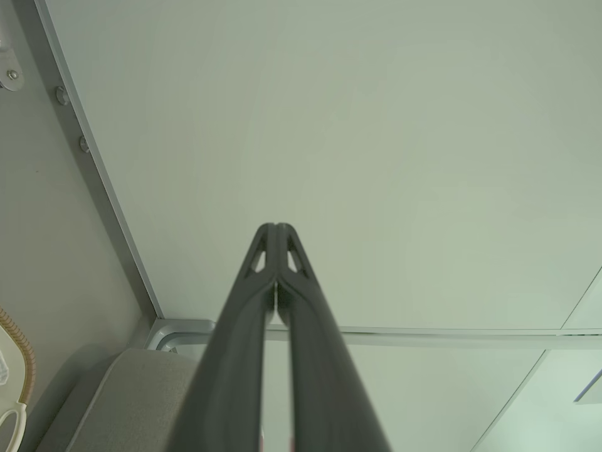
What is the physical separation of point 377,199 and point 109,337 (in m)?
0.733

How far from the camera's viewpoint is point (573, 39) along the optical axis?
1.544 feet

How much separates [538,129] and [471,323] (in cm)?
52.7

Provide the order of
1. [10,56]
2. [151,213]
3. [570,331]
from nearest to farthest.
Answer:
[10,56] → [151,213] → [570,331]

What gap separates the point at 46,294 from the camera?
0.538 m

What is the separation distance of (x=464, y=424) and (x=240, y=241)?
3.464 ft

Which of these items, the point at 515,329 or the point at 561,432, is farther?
the point at 561,432

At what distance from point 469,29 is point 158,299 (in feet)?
2.976

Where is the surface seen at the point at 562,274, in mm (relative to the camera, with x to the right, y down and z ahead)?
(591, 108, 736)

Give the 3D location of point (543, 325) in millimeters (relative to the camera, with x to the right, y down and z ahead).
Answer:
(630, 259, 848)

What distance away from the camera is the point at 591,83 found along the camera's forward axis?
1.654 ft

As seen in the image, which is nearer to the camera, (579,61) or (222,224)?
(579,61)

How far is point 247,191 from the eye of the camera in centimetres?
64.0

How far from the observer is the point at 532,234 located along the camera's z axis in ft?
2.201

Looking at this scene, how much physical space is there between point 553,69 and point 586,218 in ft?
1.069

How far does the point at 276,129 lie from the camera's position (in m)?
0.565

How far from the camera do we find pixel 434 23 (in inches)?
18.25

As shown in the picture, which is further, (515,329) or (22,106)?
(515,329)

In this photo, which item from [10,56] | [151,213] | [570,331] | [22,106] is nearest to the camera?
[10,56]

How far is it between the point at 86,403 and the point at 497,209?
35.43 inches

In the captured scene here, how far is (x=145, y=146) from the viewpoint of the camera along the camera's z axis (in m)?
0.580

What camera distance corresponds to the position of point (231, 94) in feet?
1.733

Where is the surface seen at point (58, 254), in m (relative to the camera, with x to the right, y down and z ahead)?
(-0.495, 0.060, 0.570)
